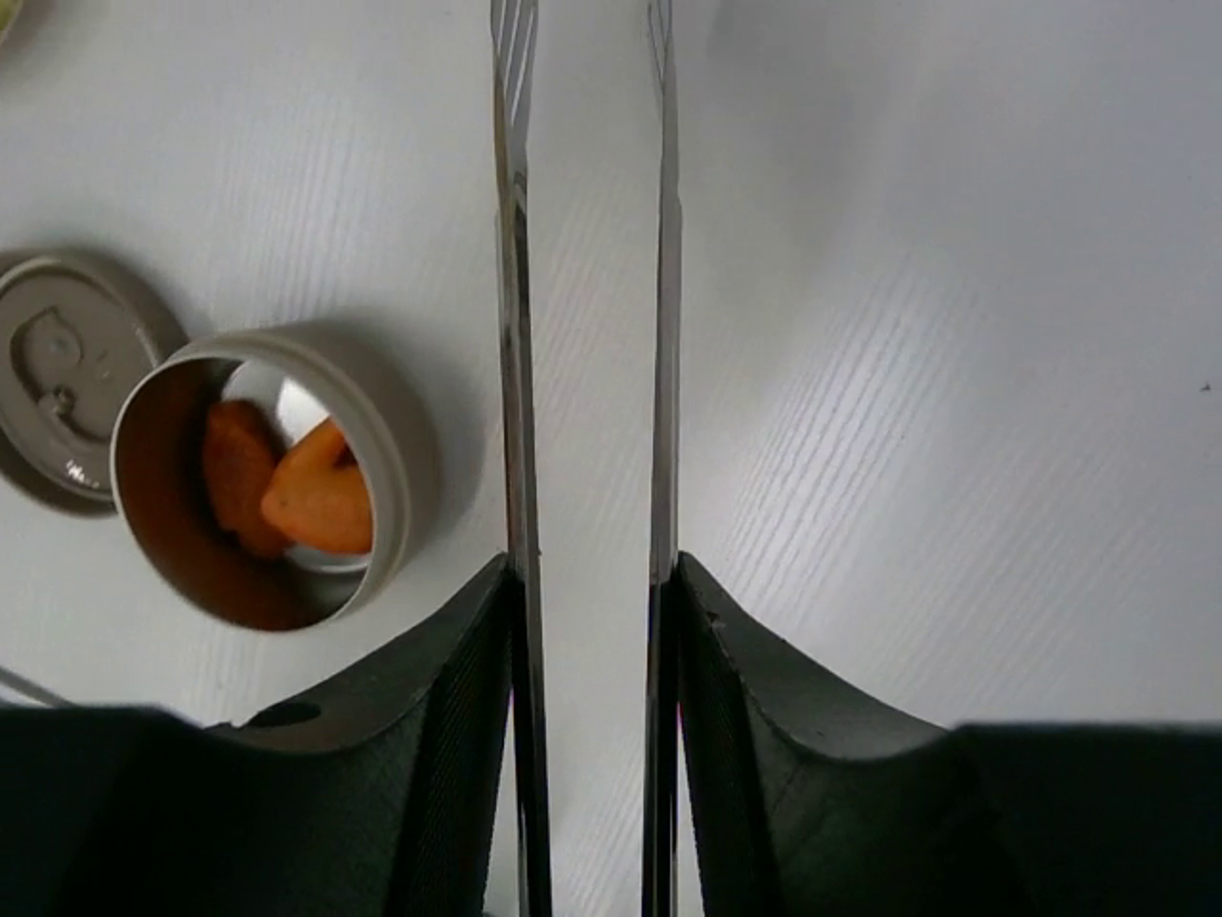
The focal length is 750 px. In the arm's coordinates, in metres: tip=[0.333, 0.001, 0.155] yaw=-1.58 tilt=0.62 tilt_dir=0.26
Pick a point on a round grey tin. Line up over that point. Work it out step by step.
Round grey tin: pixel (392, 459)
Where the gripper would land: (667, 418)
Offset right in the picture ≈ -0.094 m
Offset up in the picture ≈ -0.012 m
Picture right, in the arm's axes = (cos(yaw), sin(yaw)) = (cos(-1.58), sin(-1.58)) = (-0.009, -1.000)
Picture up, in the arm's axes = (-sin(yaw), cos(yaw)) = (1.000, -0.009)
Move = offset right × picture right + offset up × picture up = -0.094 × (-0.009, -1.000) + (-0.012) × (1.000, -0.009) = (-0.011, 0.094) m
New position = tip + move = (0.333, 0.001) + (-0.011, 0.094) = (0.322, 0.095) m
Length of the move = √((-0.011)² + 0.094²) = 0.095 m
Lined up already (within 0.02 m)? 0.095 ≥ 0.02, so no
